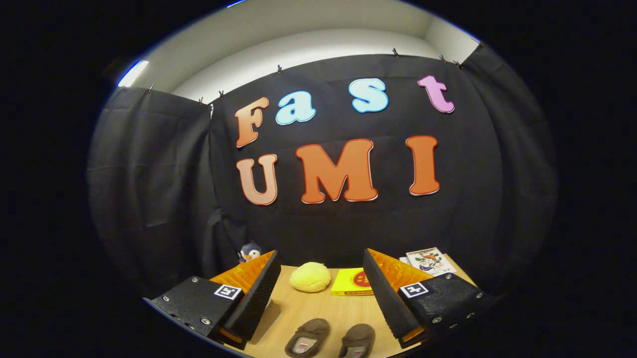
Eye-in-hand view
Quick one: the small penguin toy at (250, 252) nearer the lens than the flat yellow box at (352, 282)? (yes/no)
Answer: no
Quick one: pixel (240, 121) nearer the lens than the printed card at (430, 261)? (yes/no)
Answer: no
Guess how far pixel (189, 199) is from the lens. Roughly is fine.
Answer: about 81 cm
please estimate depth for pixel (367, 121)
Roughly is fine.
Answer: about 67 cm
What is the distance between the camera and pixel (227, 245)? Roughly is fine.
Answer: about 96 cm
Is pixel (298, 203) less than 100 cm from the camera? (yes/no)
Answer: yes
